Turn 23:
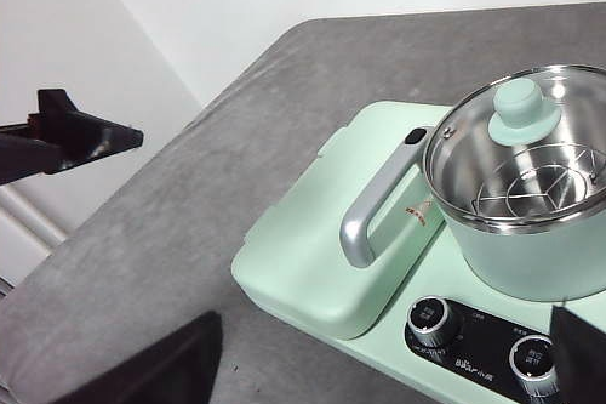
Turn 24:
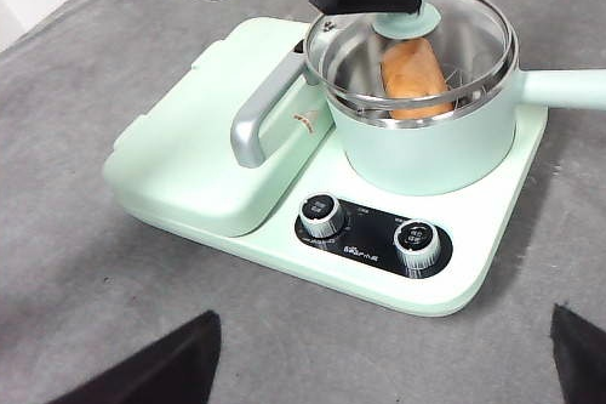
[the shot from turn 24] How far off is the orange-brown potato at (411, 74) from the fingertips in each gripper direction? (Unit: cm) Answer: right 1.9 cm, up 0.8 cm and forward 31.6 cm
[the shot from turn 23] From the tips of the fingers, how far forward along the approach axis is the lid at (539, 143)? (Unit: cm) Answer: 28.0 cm
